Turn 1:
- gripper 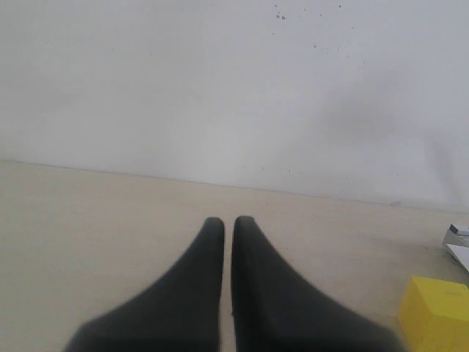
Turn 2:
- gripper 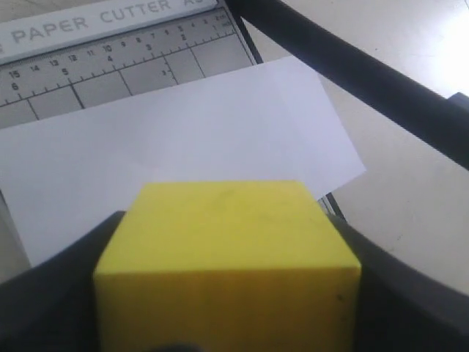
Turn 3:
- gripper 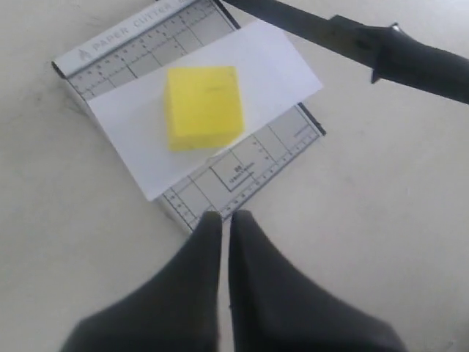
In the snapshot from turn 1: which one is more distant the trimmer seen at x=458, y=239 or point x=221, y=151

point x=221, y=151

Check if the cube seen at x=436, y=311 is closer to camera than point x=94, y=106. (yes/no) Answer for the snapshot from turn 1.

yes

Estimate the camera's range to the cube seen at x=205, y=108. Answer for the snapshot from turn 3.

289 mm

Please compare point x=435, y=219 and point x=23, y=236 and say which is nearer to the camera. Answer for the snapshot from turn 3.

point x=23, y=236

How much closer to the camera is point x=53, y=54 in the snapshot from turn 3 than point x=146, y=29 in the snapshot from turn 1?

254 mm

